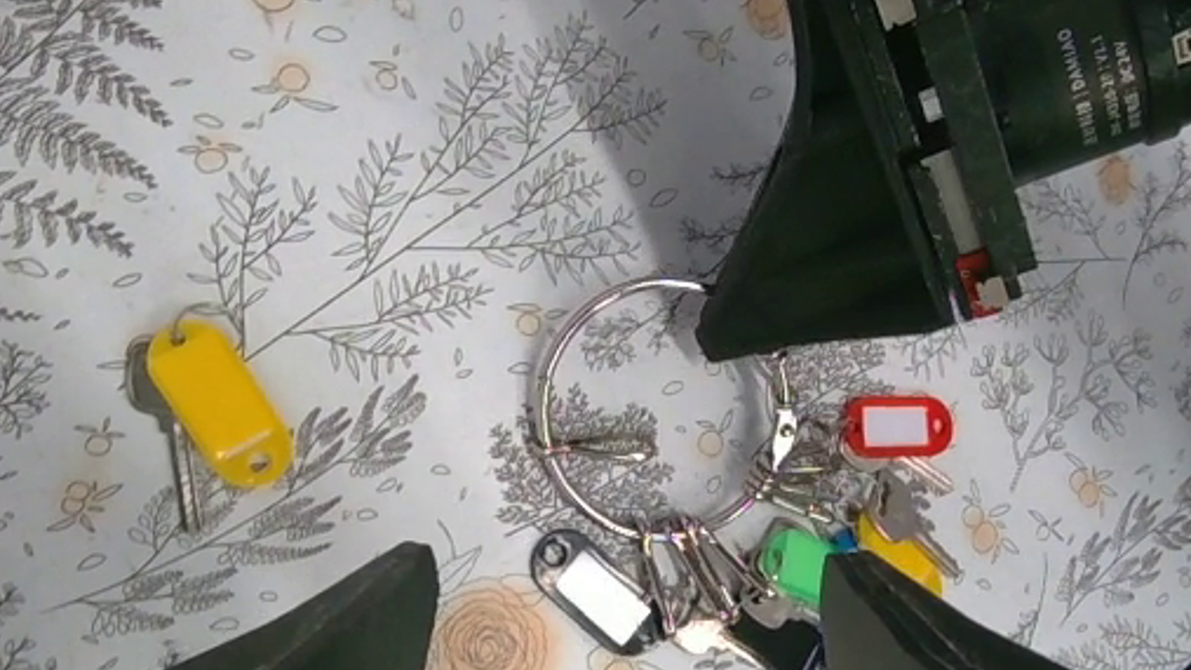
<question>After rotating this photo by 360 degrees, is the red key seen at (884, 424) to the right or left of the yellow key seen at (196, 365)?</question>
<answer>Right.</answer>
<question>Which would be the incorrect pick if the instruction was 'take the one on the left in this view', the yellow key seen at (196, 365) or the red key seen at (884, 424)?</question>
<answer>The red key.</answer>
